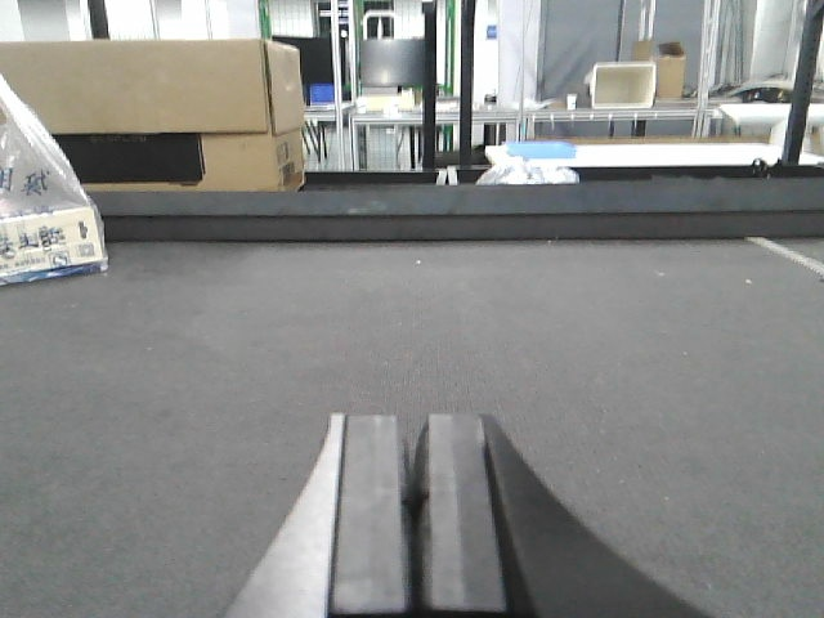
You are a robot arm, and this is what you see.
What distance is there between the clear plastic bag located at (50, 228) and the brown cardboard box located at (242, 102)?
~302 millimetres
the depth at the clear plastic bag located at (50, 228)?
~762 millimetres
